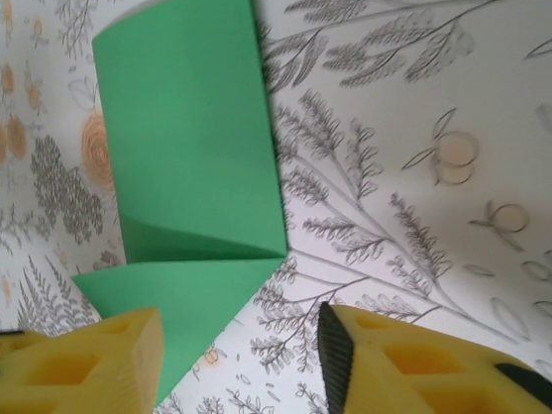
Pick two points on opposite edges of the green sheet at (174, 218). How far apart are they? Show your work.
Actual size ≈ 15.0 cm
Endpoints: (143, 11), (196, 359)
Size in pixels = √((196 - 143)² + (359 - 11)²) = 352 px
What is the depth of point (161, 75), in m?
0.156
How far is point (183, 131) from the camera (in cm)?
15.3
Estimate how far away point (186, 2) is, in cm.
14.2
